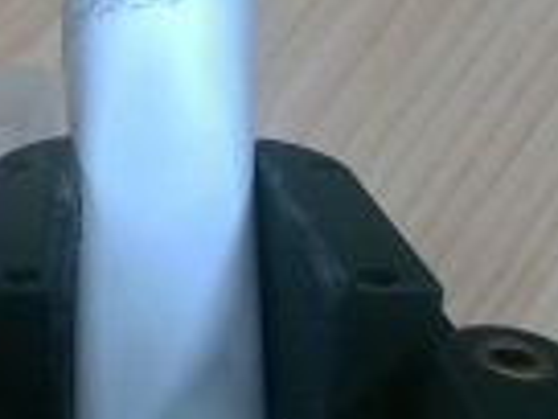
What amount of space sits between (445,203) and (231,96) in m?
0.118

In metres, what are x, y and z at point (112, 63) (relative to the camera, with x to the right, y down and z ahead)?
(-0.019, -0.017, 0.103)

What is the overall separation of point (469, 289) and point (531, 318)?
0.043 ft

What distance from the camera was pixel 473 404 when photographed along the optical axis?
0.073 m

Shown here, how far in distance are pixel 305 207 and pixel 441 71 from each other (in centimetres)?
15.2

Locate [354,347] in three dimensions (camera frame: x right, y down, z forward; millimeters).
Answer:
(6, 12, 79)

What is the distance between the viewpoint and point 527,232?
213 millimetres

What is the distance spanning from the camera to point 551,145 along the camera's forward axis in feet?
0.741

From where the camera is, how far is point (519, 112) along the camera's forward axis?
0.230 m

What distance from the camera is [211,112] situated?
101 millimetres

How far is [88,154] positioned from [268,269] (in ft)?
0.079

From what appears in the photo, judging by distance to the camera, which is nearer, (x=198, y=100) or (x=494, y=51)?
(x=198, y=100)

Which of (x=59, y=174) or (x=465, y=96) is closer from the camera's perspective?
(x=59, y=174)

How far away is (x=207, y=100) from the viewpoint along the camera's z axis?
4.01 inches

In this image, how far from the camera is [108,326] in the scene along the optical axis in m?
0.092

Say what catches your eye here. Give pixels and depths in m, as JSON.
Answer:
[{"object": "silver tube", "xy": [162, 166], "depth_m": 0.097}]

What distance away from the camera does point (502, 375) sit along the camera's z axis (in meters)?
0.076
